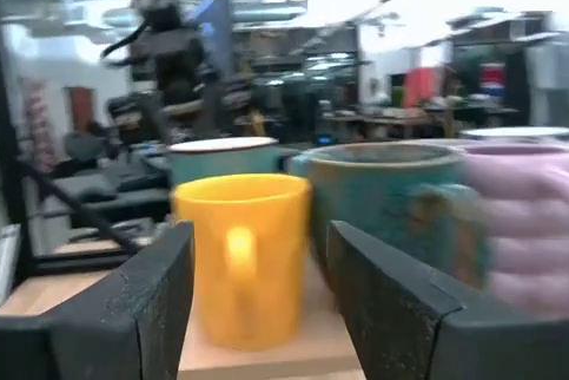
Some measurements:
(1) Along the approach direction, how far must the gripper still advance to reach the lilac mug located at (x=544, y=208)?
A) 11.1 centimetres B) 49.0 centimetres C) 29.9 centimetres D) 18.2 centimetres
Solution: A)
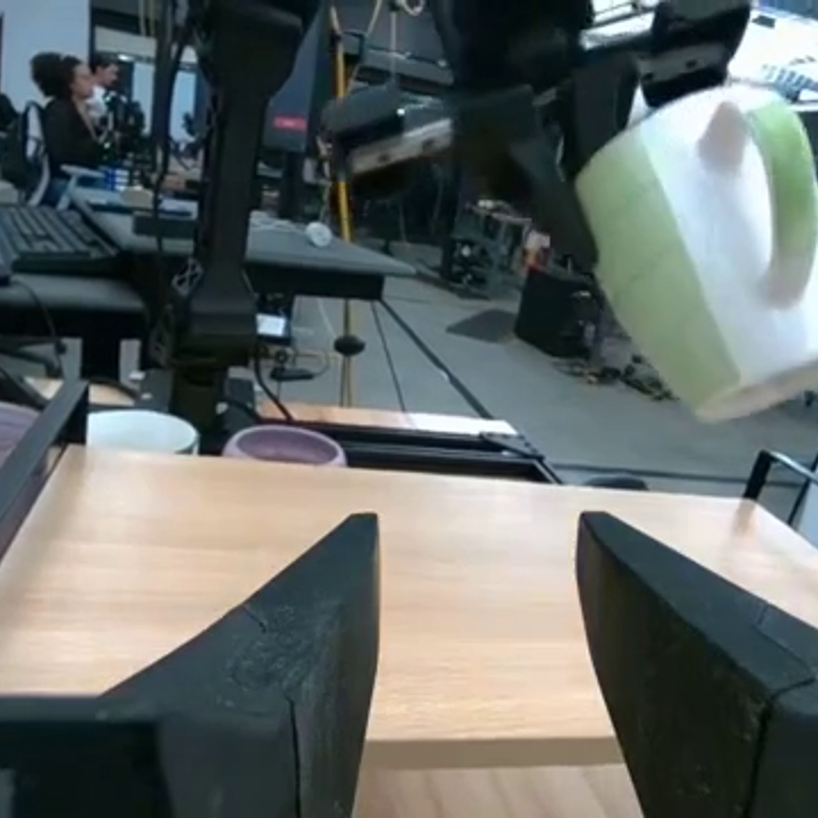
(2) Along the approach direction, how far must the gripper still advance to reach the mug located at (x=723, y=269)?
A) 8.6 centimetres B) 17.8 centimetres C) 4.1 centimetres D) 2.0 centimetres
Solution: B)
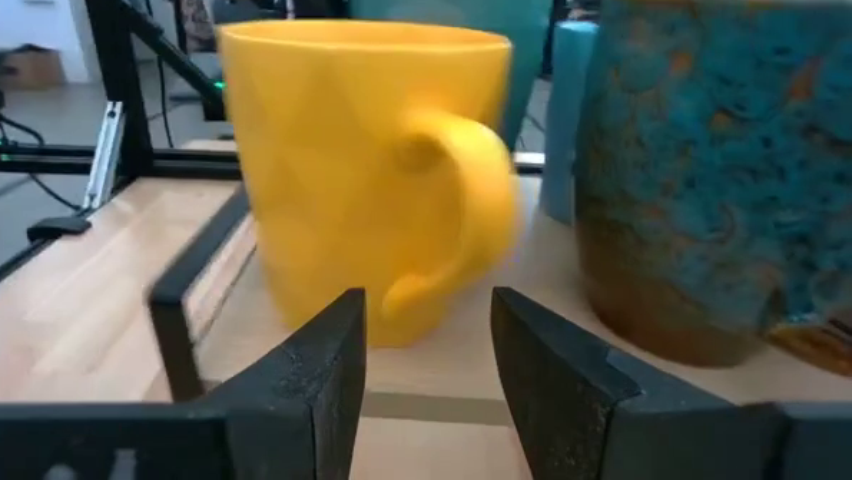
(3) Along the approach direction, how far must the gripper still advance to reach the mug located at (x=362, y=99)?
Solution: 2.4 centimetres
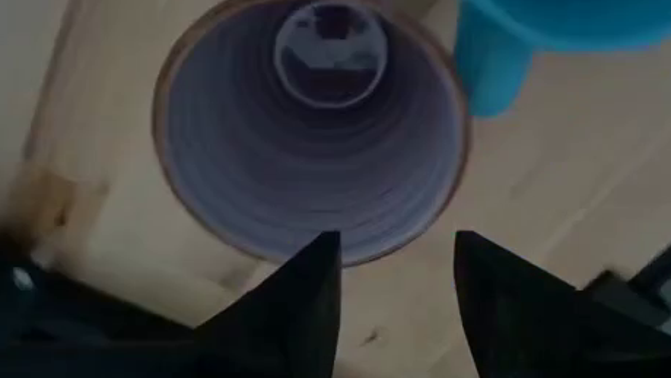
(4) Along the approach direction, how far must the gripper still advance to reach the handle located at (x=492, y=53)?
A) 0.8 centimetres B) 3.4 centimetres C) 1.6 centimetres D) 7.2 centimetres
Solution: B)
